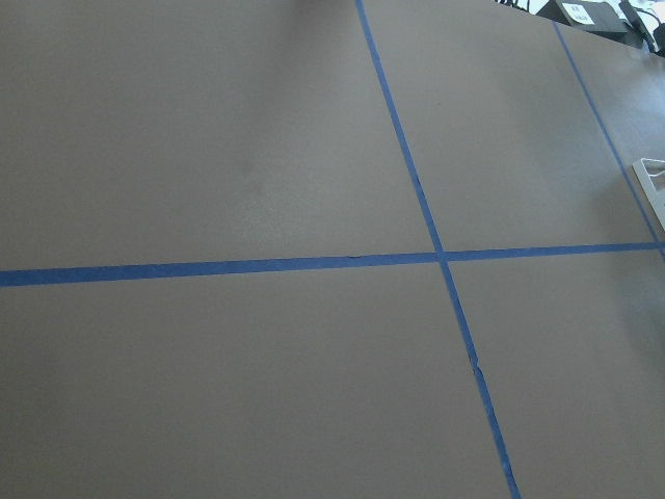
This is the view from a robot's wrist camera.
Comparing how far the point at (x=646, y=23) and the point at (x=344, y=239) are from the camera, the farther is the point at (x=646, y=23).
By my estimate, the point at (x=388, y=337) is 15 inches from the camera.
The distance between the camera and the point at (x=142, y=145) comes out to 14 inches.
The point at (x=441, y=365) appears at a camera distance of 16 inches.
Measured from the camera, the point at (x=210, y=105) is 16 inches away.
